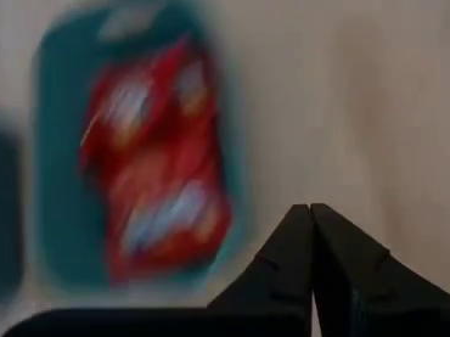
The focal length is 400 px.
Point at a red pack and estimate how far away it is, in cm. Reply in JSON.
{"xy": [150, 146], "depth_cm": 20.3}
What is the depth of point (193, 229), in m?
0.202
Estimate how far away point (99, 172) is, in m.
0.218
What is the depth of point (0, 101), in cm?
29.1
